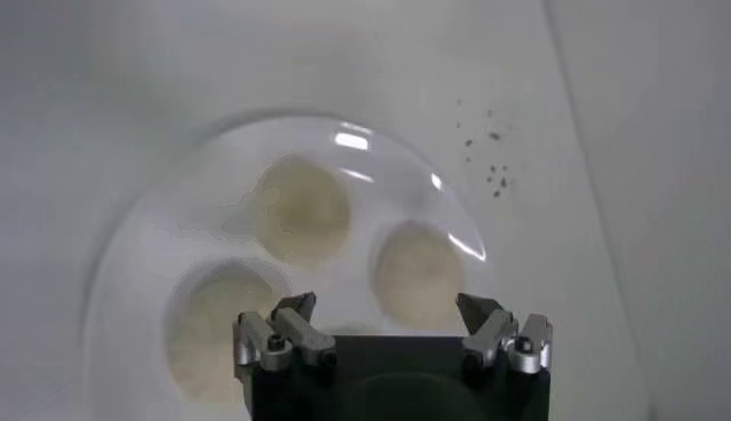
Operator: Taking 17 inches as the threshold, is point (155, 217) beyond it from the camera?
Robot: Nope
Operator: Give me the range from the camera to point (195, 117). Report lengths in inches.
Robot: 11.5
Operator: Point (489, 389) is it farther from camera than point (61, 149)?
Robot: Nope
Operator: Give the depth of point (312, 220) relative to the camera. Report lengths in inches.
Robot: 12.2
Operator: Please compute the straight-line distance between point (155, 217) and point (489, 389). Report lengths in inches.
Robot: 9.4
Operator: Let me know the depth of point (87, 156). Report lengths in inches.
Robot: 10.4
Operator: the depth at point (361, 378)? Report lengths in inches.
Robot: 5.5
